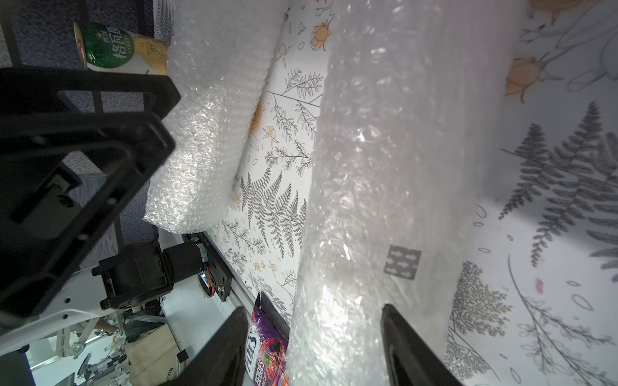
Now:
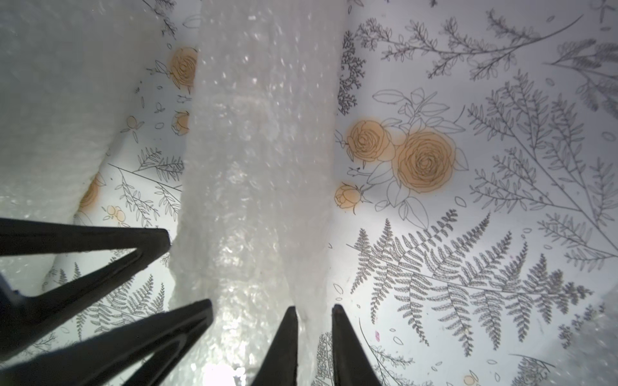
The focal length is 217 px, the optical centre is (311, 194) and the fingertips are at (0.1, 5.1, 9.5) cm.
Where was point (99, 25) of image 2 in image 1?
out of view
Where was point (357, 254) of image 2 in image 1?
[519, 164]
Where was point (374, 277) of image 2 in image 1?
[547, 198]
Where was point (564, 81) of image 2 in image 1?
out of view
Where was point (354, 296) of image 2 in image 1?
[504, 223]
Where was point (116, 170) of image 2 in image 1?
[271, 96]
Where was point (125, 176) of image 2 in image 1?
[276, 99]
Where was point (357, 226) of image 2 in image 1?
[524, 121]
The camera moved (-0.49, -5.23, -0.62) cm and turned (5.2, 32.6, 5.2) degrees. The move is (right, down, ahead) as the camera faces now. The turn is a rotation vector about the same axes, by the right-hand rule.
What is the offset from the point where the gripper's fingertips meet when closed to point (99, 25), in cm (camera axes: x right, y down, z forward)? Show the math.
In image 1: out of view, so can't triangulate
Depth: about 12.4 cm
Right of the camera: about -12.2 cm
Down from the camera: about -9.0 cm
From the fingertips = (right, down, depth) - fingertips = (-12.2, -9.0, 12.4) - (0.1, 5.1, 9.5) = (-12.3, -14.1, 2.9) cm
Would closing now pinch that exact spot? no
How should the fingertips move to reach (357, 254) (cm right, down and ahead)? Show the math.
In image 1: (519, 164)
Lens distortion: small
Without the rotation = (519, 164) rotated by (-5.2, -32.6, -5.2) degrees = (352, 181)
Shift in y = 181 - 254 = -73 px
Pixels from centre = 181 - 194 = -13 px
Depth = (focal length * move down - pixels from centre * move ahead) / shift = (217 * (-5.23) - (-13) * (-0.62)) / (-73) = (-1134.91 - 8.06) / (-73) = -1142.97 / (-73) = 15.7 cm
Right of the camera: about 3.3 cm
Down from the camera: about 4.1 cm
From the fingertips = (right, down, depth) - fingertips = (3.3, 4.1, 15.7) - (0.1, 5.1, 9.5) = (3.2, -1.0, 6.2) cm
Would closing now pinch that exact spot? no
